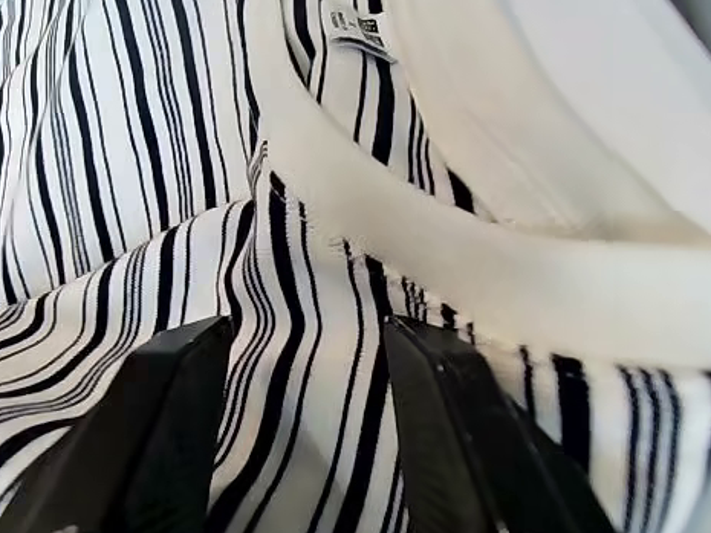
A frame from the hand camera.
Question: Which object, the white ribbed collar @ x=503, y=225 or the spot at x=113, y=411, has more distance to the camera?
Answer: Looks like the white ribbed collar @ x=503, y=225.

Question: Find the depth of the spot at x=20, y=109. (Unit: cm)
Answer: Roughly 20.4 cm.

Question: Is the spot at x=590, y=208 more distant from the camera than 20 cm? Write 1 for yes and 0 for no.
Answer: 0

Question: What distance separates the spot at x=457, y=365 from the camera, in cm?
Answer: Depth: 7.3 cm.

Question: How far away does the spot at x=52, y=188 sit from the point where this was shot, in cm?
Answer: That's 17.8 cm.

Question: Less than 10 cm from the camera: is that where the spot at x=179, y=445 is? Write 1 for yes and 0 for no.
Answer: 1

